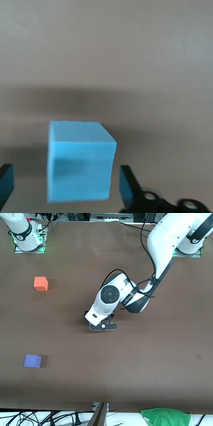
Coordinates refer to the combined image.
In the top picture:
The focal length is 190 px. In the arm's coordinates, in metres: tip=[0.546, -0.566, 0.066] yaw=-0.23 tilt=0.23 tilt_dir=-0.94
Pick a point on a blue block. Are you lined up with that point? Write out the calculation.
Blue block: pixel (80, 160)
Spot straight below the gripper: (66, 169)
Gap right in the image ~ 0.012 m
Gap up in the image ~ 0.012 m
Image right, in the arm's axes = (cos(yaw), sin(yaw)) = (cos(-0.23), sin(-0.23)) = (0.974, -0.228)
Image up, in the arm's axes = (-sin(yaw), cos(yaw)) = (0.228, 0.974)
Move = gap right * image right + gap up * image up = 0.012 * (0.974, -0.228) + 0.012 * (0.228, 0.974) = (0.014, 0.009) m
Target = tip + move = (0.546, -0.566) + (0.014, 0.009) = (0.560, -0.557) m
Distance to move = sqrt(0.014**2 + 0.009**2) = 0.017 m
Lined up (within 0.02 m)? 0.017 < 0.02, so yes
